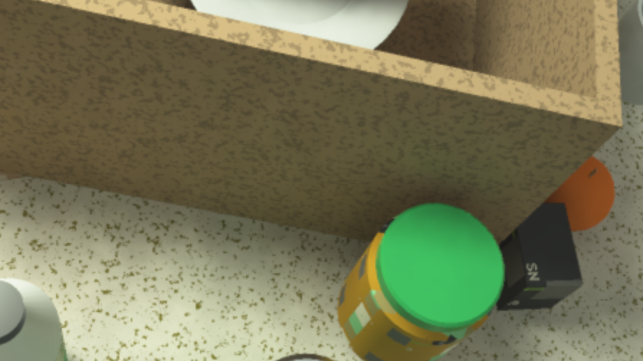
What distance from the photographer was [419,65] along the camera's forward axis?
1.543ft

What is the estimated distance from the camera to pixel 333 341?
63.3cm

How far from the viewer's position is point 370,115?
50.2 centimetres

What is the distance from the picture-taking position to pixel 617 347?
672mm

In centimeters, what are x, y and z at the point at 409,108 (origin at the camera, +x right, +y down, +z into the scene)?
(4.7, -3.9, 49.0)

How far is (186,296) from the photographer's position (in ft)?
2.053

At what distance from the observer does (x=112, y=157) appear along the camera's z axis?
592mm

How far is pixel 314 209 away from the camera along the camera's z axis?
62.6cm

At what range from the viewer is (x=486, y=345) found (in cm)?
65.3

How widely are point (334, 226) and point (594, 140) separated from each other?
21.4 cm

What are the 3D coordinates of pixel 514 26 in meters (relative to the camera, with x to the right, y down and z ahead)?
(0.140, -0.111, 0.653)
